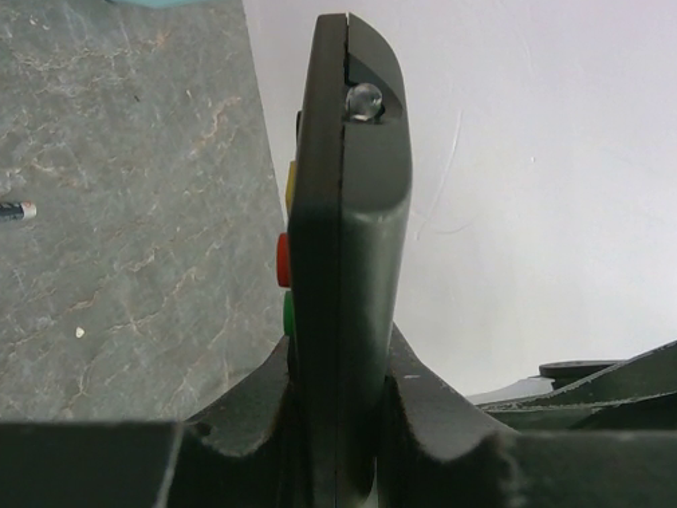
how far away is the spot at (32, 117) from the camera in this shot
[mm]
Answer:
316
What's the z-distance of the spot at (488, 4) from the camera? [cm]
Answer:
71.3
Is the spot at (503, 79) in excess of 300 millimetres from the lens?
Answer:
Yep.
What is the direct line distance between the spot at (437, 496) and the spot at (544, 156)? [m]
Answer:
0.764
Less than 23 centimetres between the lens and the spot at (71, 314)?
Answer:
Nope.
